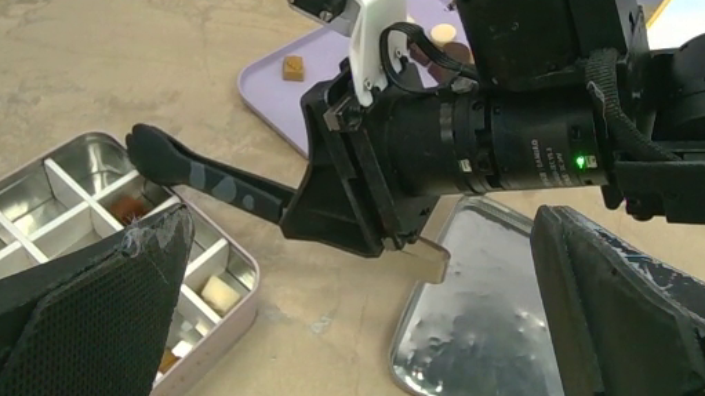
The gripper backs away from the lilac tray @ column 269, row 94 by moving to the right.
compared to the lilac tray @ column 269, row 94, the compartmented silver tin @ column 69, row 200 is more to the left in this shot.
